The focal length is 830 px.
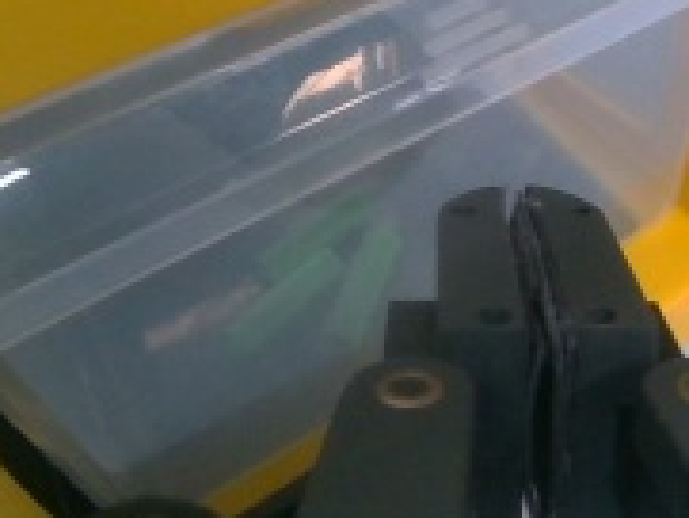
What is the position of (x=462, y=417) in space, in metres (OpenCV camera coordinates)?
(0.010, 0.013, 0.066)

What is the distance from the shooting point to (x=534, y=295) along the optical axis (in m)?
0.086

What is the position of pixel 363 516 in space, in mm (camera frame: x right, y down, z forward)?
(2, 18, 58)

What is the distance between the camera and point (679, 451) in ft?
0.200

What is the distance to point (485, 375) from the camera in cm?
7.8

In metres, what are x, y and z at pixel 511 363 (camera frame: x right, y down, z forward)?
(0.016, 0.010, 0.077)

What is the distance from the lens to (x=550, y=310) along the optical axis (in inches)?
3.16

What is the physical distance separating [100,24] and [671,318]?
0.118 metres

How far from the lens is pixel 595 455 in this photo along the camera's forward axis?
0.077 metres

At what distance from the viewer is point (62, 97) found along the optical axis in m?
0.073

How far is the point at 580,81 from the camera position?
111mm

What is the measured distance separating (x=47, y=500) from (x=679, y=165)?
0.111 meters

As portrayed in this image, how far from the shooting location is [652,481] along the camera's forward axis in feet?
0.223

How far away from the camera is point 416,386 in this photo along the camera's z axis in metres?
0.072
